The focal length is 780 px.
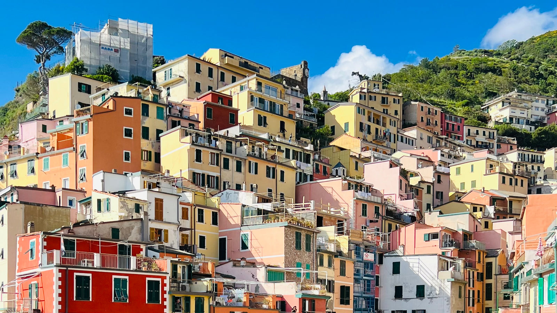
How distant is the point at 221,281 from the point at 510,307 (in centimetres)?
1840

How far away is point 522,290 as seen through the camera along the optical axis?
135 feet

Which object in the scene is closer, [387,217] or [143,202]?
[143,202]

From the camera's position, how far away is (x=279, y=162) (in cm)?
7056

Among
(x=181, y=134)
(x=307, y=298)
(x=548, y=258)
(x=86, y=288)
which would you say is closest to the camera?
(x=548, y=258)

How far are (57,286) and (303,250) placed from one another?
20.8 m

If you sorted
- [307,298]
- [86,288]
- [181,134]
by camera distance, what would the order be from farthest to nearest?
[181,134] → [307,298] → [86,288]

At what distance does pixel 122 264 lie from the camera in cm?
4256

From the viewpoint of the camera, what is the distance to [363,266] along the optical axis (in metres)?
63.2

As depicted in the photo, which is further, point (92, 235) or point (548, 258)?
point (92, 235)

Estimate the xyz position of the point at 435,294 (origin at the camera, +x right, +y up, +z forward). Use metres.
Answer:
(12.69, -11.20, 63.31)

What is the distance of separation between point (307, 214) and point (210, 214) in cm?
731

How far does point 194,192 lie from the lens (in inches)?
2264

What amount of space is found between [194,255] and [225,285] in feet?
10.7

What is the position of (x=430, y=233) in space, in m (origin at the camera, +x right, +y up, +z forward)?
(13.20, -6.68, 67.81)

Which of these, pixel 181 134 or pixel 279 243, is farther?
pixel 181 134

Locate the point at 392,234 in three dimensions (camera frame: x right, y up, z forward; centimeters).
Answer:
(1012, -696, 6962)

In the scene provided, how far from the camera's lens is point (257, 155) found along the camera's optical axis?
6894 cm

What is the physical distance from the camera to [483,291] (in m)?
69.0

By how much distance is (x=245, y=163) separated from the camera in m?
67.2

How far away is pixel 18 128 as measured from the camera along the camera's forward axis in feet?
261

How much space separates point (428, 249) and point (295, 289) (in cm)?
2019

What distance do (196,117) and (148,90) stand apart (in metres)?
5.75
